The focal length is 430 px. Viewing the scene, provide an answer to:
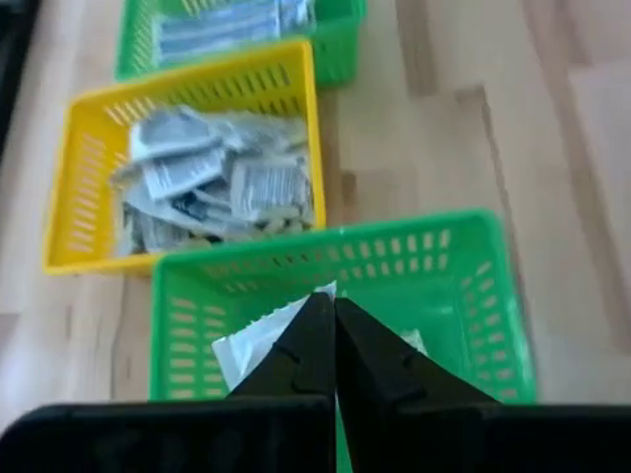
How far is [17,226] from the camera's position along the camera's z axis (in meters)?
0.303

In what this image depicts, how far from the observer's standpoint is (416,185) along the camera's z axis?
0.244m

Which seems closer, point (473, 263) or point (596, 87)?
point (473, 263)

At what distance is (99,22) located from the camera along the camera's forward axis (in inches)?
14.08

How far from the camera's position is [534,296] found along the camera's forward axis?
211mm

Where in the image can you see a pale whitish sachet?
[255, 344]

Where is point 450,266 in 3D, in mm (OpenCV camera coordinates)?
(65, 15, 211)

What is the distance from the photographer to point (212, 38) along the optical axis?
10.97 inches

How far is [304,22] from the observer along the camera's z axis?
26.3 cm

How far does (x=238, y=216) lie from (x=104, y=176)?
0.115m

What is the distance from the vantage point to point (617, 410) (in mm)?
37

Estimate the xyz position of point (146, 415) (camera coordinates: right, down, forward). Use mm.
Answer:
(-14, 15, 35)

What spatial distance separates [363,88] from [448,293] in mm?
141

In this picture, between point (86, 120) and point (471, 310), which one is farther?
point (86, 120)

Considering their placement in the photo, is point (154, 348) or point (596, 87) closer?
point (154, 348)

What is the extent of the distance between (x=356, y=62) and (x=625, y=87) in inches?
5.77

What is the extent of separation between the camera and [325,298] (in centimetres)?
10.4

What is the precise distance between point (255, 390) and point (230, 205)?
0.506 ft
